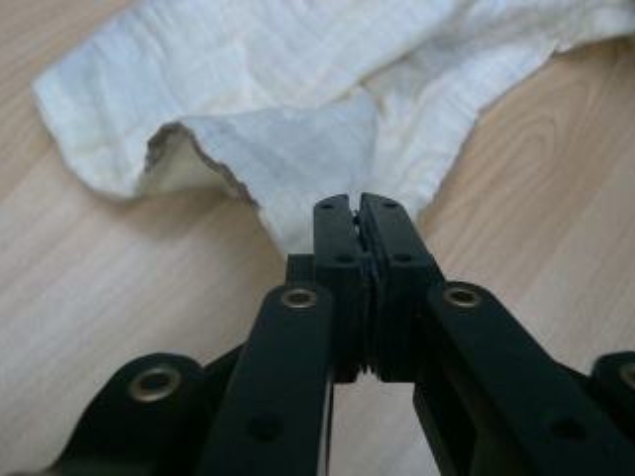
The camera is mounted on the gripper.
Is the spot at pixel <314, 407> or the spot at pixel <201, 340> the nearer one?
Answer: The spot at pixel <314, 407>
Is the spot at pixel <374, 441> or the spot at pixel <241, 114> the nearer one?
Answer: The spot at pixel <374, 441>
Is the spot at pixel <30, 359> or the spot at pixel <512, 179> the nearer one?
Answer: The spot at pixel <30, 359>
Along the viewing direction, how far away is the spot at pixel <10, 328>, in centimetres?
Answer: 14 centimeters
how far the spot at pixel <30, 359> from the spot at pixel <201, 340>
[centimetres]
Answer: 5 centimeters
